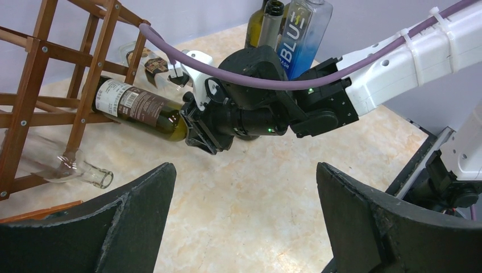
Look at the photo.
Question: In an image editor, if I drag the wine bottle at pixel (136, 107) horizontally until it overlaps the gripper, which direction, left or right, do I drag?
Answer: Right

Question: Splitting the image down the middle, would the right piece hold more or less of the dark wooden wine rack at pixel (22, 119) than the left piece?
Answer: Less

Question: Does the wine bottle at pixel (136, 107) appear somewhere other than left of the photo's centre?
Answer: No

